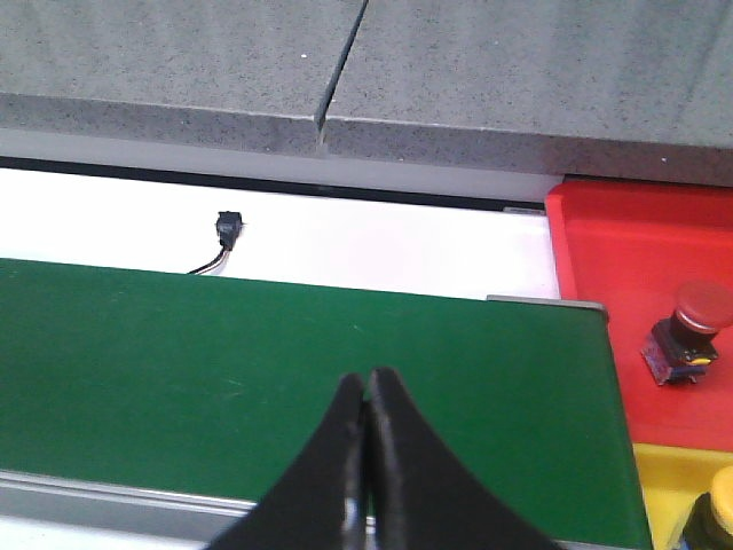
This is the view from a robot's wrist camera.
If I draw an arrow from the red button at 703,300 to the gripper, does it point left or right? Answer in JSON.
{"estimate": "left"}
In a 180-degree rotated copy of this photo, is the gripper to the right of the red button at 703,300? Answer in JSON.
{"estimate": "yes"}
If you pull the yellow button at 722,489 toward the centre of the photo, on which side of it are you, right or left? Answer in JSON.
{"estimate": "left"}
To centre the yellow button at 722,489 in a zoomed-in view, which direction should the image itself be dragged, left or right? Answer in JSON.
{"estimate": "left"}
